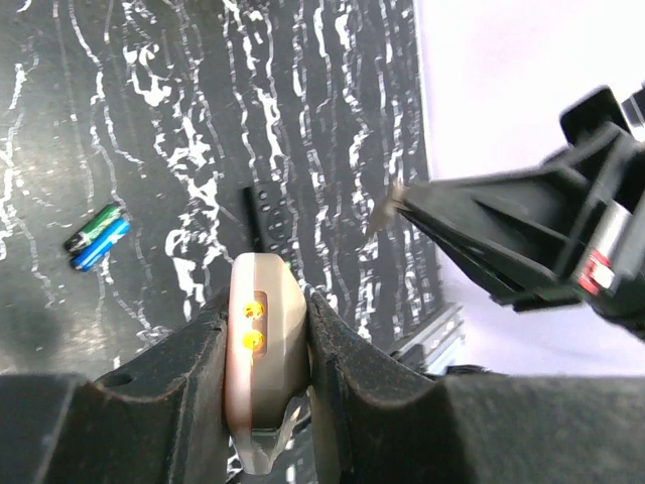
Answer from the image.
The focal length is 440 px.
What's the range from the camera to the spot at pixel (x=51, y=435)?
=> Approximately 3.2 cm.
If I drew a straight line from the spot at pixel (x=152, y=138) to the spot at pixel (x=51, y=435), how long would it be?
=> Around 30.5 cm.
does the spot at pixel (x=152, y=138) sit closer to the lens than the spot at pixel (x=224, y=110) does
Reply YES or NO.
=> YES.
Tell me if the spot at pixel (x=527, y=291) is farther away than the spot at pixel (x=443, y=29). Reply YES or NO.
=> NO.
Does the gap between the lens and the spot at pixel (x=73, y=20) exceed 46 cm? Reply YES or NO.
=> NO.
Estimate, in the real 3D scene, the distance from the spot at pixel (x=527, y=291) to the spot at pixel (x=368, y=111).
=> About 40.1 cm.
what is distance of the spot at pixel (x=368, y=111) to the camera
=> Approximately 58.0 cm.
